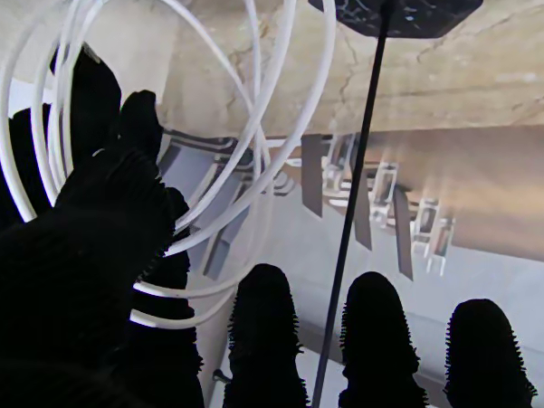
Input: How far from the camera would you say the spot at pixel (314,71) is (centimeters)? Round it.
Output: 46 cm.
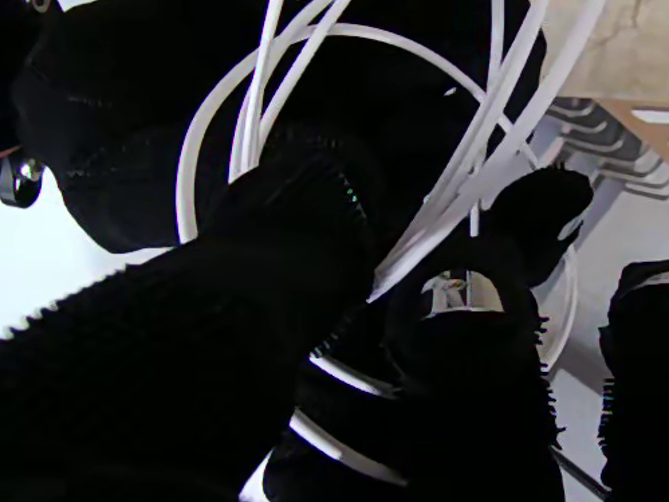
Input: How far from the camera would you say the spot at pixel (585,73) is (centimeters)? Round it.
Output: 73 cm.
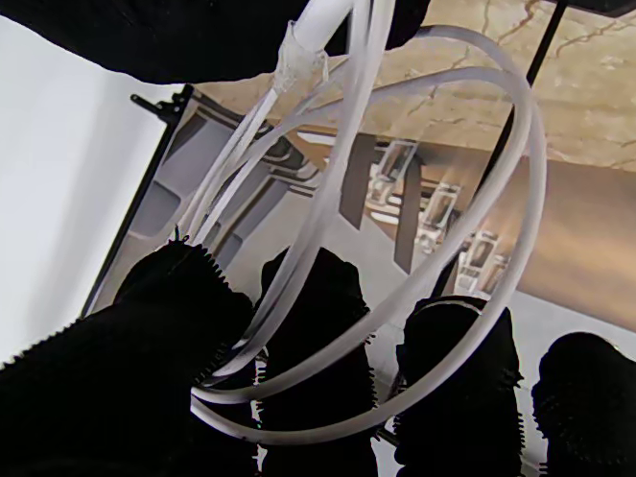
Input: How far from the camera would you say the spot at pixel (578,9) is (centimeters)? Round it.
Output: 28 cm.
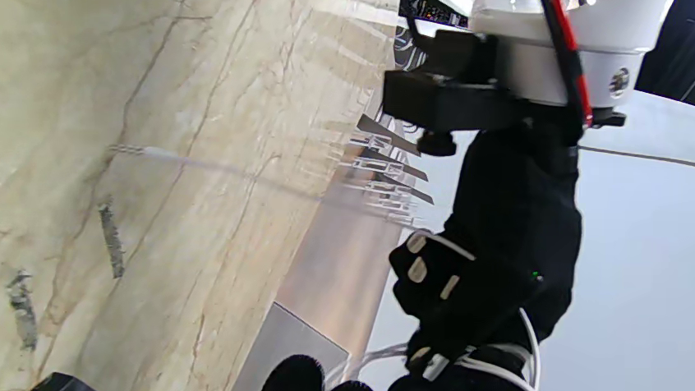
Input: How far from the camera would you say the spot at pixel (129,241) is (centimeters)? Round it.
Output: 27 cm.
